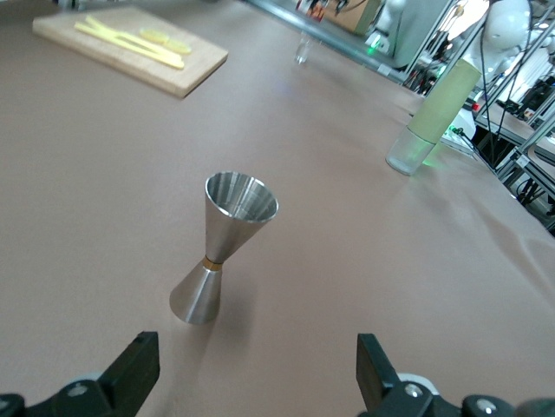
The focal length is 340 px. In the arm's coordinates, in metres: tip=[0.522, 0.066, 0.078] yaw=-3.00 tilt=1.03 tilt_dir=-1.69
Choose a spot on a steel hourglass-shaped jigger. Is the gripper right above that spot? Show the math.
Steel hourglass-shaped jigger: pixel (223, 247)
Going straight down, the gripper lands at: (211, 409)
Error right in the picture ~ -0.023 m, after correcting for the viewing angle (in raw pixels, the point is right of the landing spot)
Error up in the picture ~ 0.067 m
Picture right, in the arm's axes = (cos(yaw), sin(yaw)) = (cos(-3.00), sin(-3.00)) = (-0.990, -0.141)
Picture up, in the arm's axes = (-sin(yaw), cos(yaw)) = (0.141, -0.990)
Move = error right * picture right + error up * picture up = -0.023 * (-0.990, -0.141) + 0.067 * (0.141, -0.990) = (0.032, -0.063) m
Goal = tip + move = (0.522, 0.066) + (0.032, -0.063) = (0.554, 0.003) m
Length of the move = sqrt(0.032**2 + (-0.063)**2) = 0.071 m
Lined up (within 0.02 m)? 0.071 >= 0.02, so no
